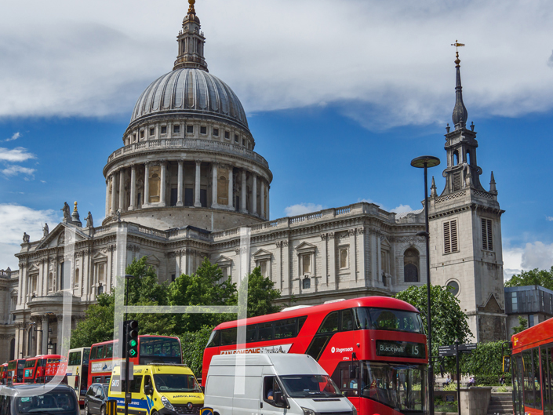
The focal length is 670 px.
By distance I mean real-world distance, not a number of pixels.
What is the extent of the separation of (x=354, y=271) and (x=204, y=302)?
14241 mm

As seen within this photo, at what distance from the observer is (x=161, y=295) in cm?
5533

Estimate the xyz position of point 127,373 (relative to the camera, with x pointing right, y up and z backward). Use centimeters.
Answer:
(-465, -517, -2063)

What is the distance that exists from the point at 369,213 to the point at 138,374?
3706cm

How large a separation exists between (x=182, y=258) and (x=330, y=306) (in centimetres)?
4730

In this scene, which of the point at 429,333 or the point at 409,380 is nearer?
the point at 409,380

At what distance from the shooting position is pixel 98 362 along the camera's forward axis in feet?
114

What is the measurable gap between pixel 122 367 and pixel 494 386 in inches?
765

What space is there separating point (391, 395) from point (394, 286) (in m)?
41.5

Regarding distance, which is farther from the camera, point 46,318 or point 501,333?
point 46,318

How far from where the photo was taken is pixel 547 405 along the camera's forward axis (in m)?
13.8

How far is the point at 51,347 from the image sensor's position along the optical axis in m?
65.6

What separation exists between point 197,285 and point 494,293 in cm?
2402

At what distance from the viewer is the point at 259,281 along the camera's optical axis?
177 ft

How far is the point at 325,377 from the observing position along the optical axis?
19412 mm

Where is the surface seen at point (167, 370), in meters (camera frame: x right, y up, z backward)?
(-4.06, -6.08, -24.66)

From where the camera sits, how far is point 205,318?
169ft

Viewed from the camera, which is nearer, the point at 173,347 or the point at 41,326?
the point at 173,347

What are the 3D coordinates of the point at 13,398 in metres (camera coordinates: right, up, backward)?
(-5.92, -4.32, -14.80)

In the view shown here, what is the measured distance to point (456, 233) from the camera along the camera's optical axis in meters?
55.3

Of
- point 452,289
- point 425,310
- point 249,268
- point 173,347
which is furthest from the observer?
point 249,268

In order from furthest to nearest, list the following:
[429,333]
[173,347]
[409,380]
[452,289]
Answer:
[452,289] → [173,347] → [429,333] → [409,380]

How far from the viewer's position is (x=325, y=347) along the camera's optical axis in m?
22.8
